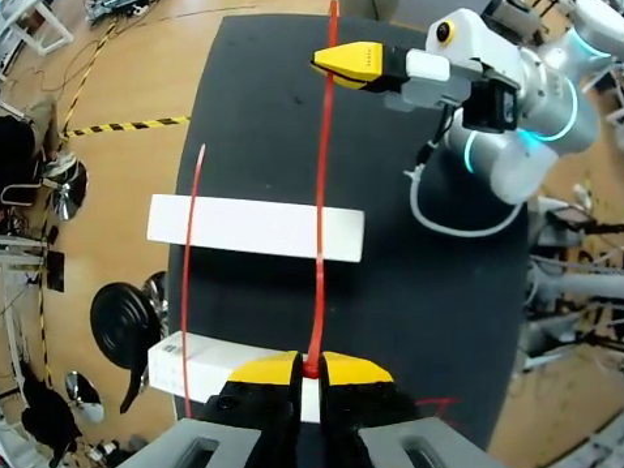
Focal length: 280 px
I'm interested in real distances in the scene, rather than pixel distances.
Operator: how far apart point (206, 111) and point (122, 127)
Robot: 125.0 cm.
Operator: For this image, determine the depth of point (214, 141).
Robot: 44.5 cm.
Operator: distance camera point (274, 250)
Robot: 32.4 cm.
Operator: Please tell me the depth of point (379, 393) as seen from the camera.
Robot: 6.9 cm.
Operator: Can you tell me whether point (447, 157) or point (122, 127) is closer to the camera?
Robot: Point (447, 157).
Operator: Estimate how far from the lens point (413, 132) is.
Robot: 46.0 cm.
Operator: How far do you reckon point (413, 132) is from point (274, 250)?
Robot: 33.7 cm.
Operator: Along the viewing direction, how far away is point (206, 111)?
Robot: 44.9 cm.
